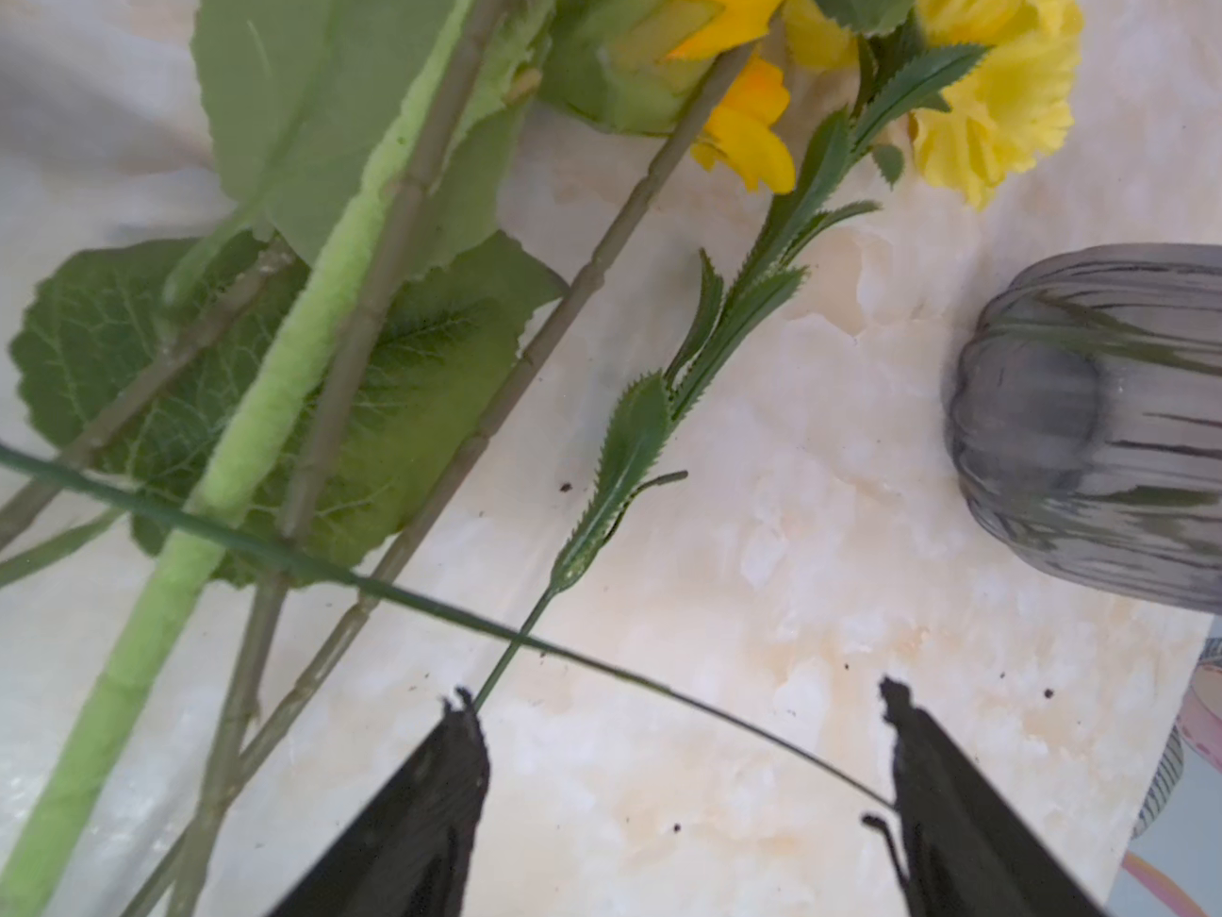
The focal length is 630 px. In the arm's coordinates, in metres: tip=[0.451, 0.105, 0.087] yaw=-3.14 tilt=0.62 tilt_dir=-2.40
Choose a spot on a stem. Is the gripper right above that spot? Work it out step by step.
Stem: at (92, 441)
Where the gripper would land: (553, 591)
Offset right in the picture ≈ -0.081 m
Offset up in the picture ≈ 0.043 m
Picture right, in the arm's axes = (cos(yaw), sin(yaw)) = (cos(-3.14), sin(-3.14)) = (-1.000, -0.002)
Picture up, in the arm's axes = (-sin(yaw), cos(yaw)) = (0.002, -1.000)
Move = offset right × picture right + offset up × picture up = -0.081 × (-1.000, -0.002) + 0.043 × (0.002, -1.000) = (0.081, -0.043) m
Goal = tip + move = (0.451, 0.105) + (0.081, -0.043) = (0.532, 0.062) m
Length of the move = √(0.081² + (-0.043)²) = 0.092 m
Lined up (within 0.02 m)? 0.092 ≥ 0.02, so no
